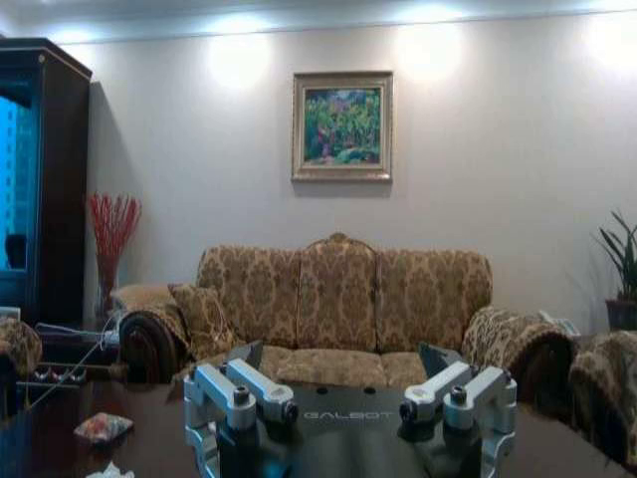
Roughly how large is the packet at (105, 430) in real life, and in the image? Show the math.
Actual size ≈ 7.8 cm
Endpoints: (95, 414), (112, 441)
Size in the image = √((112 − 95)² + (441 − 414)²) = 32 px
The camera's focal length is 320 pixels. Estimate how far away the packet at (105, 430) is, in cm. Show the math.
Depth = focal length × actual size ÷ size in the image = 320 × 7.8 ÷ 32 = 78.0 cm
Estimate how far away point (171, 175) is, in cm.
267.4
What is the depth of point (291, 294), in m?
2.20
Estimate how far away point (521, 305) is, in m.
2.31
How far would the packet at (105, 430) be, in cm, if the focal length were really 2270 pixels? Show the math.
Depth = focal length × actual size ÷ size in the image = 2270 × 7.8 ÷ 32 = 553.3 cm
